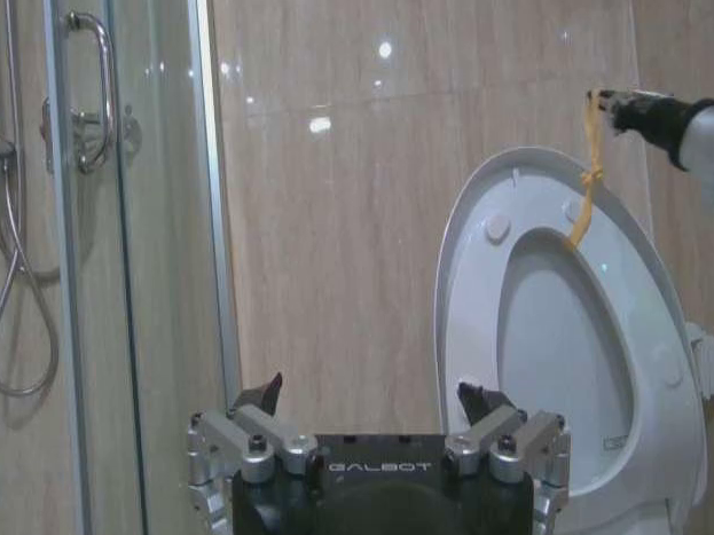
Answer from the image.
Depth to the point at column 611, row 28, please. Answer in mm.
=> 986 mm
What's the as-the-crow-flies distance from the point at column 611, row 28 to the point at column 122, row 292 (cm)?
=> 120.8 cm
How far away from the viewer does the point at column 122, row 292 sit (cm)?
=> 48.6 cm
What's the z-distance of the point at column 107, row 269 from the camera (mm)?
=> 477 mm
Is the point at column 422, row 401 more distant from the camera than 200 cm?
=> no
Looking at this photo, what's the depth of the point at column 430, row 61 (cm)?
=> 94.7 cm
